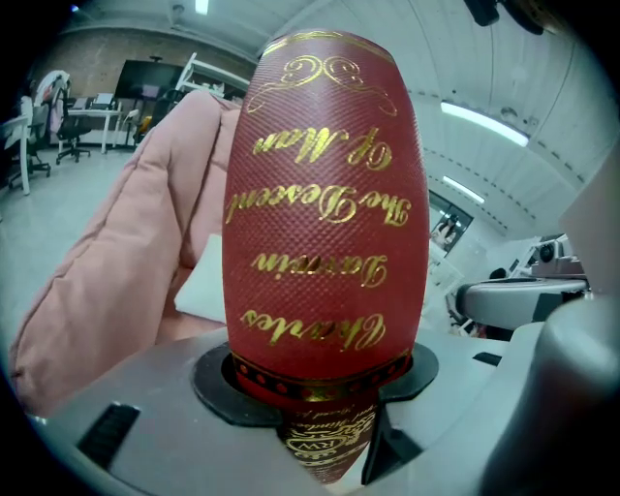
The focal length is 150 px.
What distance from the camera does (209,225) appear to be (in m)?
0.333

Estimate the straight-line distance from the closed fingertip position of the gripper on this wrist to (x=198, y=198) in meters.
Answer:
0.407

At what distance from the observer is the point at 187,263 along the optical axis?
0.944ft

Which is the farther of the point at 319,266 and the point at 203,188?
the point at 203,188

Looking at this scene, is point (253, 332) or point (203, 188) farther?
point (203, 188)

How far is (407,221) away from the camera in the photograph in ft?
0.159

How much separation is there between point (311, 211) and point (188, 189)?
0.389m

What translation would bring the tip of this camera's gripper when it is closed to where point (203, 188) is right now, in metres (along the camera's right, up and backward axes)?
(-0.295, 0.211, -0.208)

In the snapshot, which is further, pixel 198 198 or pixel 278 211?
pixel 198 198

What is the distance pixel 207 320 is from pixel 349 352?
310 millimetres

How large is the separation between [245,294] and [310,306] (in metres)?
0.025

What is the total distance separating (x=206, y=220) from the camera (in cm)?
32.7

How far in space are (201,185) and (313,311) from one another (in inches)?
17.20

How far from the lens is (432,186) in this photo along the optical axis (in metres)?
4.100

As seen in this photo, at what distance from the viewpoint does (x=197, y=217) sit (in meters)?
0.311

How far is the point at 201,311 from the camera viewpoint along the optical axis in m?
0.214

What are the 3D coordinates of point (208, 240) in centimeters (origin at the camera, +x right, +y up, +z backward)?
(-24.9, 1.8, -30.6)

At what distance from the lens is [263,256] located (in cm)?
4.8

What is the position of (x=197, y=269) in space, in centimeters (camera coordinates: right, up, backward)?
(-23.0, -4.3, -24.5)

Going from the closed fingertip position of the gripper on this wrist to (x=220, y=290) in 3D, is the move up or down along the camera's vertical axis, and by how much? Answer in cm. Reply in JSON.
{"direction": "down", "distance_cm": 2.9}

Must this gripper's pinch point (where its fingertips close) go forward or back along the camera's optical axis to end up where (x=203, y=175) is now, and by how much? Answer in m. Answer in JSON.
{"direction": "forward", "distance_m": 0.203}

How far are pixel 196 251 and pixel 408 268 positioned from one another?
40.5cm

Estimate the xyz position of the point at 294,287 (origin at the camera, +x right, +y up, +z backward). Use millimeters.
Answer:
(-6, -13, -47)

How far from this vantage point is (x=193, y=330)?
8.00 inches

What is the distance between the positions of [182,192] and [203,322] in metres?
0.284
